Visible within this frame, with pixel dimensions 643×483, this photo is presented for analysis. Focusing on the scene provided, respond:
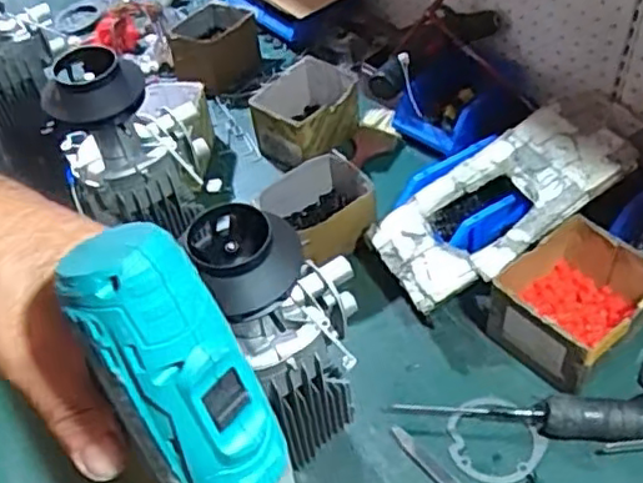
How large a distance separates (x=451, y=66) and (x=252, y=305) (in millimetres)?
655

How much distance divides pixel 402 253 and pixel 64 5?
1075 mm

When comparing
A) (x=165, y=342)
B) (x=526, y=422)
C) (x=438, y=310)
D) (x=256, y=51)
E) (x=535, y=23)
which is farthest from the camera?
(x=256, y=51)

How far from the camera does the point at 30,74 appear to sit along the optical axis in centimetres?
105.0

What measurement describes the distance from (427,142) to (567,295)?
0.331m

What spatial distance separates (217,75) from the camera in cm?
132.0

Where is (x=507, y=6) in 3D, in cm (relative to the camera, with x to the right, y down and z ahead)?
(28.2, -35.6, 108.5)

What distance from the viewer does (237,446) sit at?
0.272m

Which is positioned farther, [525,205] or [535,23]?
[535,23]

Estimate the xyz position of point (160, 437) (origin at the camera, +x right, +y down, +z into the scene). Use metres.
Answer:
(-0.059, 0.072, 0.267)

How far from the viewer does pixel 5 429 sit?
1.663 meters

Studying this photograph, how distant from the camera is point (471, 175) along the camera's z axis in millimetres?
928

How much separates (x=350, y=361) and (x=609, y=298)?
1.244ft

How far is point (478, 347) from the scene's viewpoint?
87.8cm

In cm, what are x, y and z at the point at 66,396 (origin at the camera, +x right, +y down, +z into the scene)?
(-10.2, 6.2, 28.9)

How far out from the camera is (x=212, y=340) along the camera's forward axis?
0.265 metres

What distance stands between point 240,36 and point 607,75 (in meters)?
0.616

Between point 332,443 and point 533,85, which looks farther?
point 533,85

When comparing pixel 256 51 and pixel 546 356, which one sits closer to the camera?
pixel 546 356

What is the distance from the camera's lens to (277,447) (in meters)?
0.290

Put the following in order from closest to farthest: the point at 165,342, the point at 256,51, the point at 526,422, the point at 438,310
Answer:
1. the point at 165,342
2. the point at 526,422
3. the point at 438,310
4. the point at 256,51

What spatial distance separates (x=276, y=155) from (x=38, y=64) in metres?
0.377

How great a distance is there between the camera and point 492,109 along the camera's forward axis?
3.548ft
